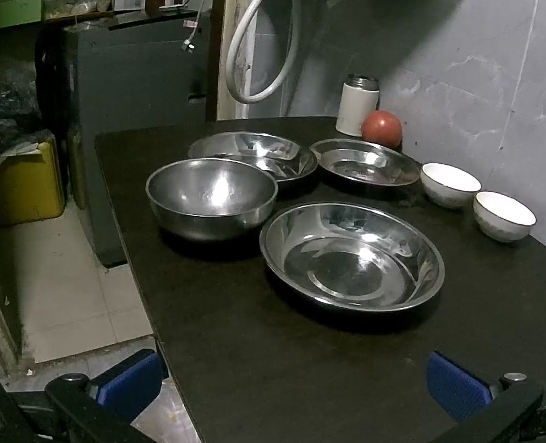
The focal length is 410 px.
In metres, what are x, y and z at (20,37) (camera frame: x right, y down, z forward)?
(-1.200, -0.895, 1.526)

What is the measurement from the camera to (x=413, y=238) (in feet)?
1.238

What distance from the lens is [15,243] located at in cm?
157.1

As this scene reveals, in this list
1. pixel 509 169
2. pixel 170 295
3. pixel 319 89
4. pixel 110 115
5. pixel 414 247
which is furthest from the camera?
pixel 110 115

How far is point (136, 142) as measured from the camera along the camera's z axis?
0.578 metres

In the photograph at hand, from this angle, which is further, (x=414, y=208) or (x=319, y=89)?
(x=319, y=89)

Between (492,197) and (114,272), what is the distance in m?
1.363

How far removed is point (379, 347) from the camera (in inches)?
11.33

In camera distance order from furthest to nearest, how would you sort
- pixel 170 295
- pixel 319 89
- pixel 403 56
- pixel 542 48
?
pixel 319 89 → pixel 403 56 → pixel 542 48 → pixel 170 295

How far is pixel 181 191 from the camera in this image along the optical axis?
1.348 feet

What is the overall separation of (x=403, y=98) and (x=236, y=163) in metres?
0.397

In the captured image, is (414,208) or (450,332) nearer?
(450,332)

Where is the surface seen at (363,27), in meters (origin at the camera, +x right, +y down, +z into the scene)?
(0.173, -0.384, 0.724)

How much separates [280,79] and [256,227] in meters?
0.648

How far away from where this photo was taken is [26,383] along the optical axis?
1.001m

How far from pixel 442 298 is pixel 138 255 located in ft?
0.921

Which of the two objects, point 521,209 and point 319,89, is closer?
point 521,209

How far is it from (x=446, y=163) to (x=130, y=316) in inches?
43.95

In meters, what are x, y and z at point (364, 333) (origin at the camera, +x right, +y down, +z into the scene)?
(0.070, 0.086, 0.300)

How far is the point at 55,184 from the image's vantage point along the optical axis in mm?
1625

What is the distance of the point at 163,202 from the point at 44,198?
1.530m

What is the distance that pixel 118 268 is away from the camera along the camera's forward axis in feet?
4.874

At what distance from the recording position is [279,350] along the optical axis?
27.7 centimetres
